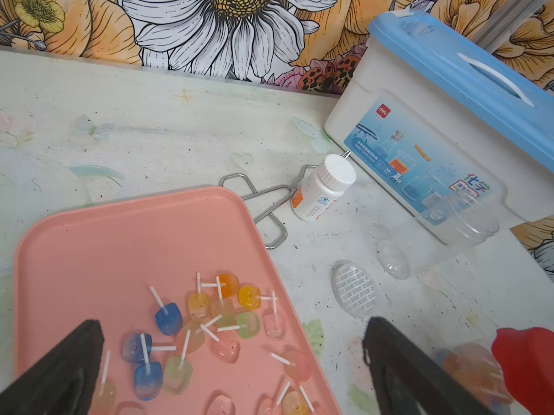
> What distance along the pointing axis separates the jaws from the pink tray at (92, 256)? Round it.
14 cm
> how far left right up down to get on the red lid
Round it.
Right: 25 cm; down: 14 cm
> is the gripper right of the pink tray
(yes/no)
Yes
> For this image, determine the depth of the red lid. Round it.
21 cm
> Tell me the along-axis distance from the gripper's tips to the small white bottle. Round it.
22 cm
> lateral delta fingertips to the small white bottle
Round it.
Right: 11 cm
